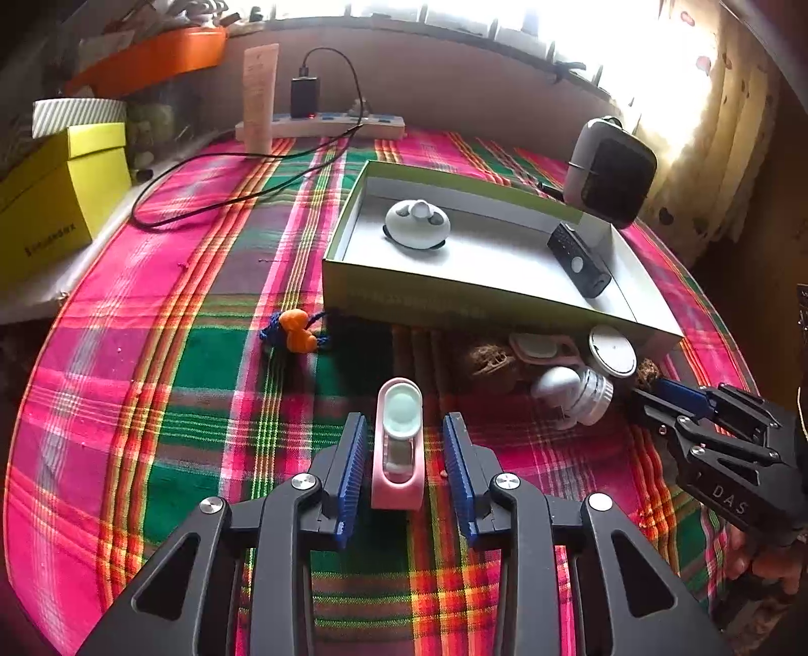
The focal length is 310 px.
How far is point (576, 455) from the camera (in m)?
0.133
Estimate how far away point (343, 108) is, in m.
0.451
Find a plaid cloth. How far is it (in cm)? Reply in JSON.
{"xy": [155, 404], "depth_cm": 11.4}
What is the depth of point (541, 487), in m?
0.121
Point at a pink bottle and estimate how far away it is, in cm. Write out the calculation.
Position in the image: (399, 418)
Edges: (374, 442), (423, 445)
Size in the image = sqrt((423 - 374)**2 + (445 - 442)**2) = 49 px
Physical size ~ 1.7 cm
Depth = focal length * physical size / size in the image = 310 * 1.7 / 49 = 10.8 cm
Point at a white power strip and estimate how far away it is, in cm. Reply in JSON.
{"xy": [377, 126], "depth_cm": 36.2}
